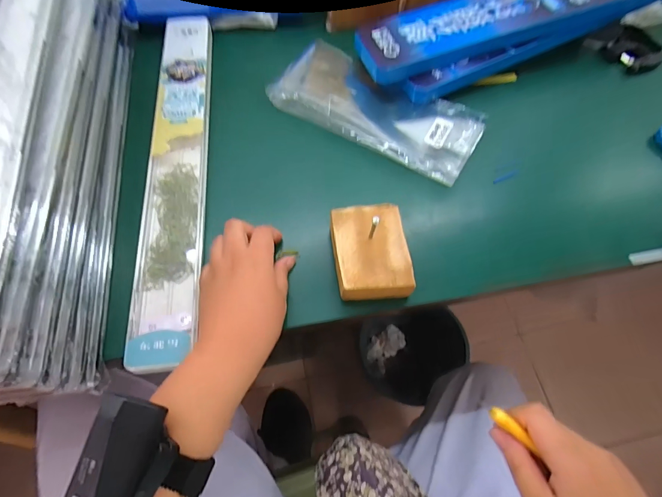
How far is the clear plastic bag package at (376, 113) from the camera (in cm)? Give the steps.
Endpoints: (286, 68), (472, 153)
Real size ≈ 25.3 cm
Apparent size = √((472 − 286)² + (153 − 68)²) = 205 px
Focal length ≈ 370 px
Depth = focal length × real size ÷ apparent size = 370 × 25.3 ÷ 205 = 45.7 cm
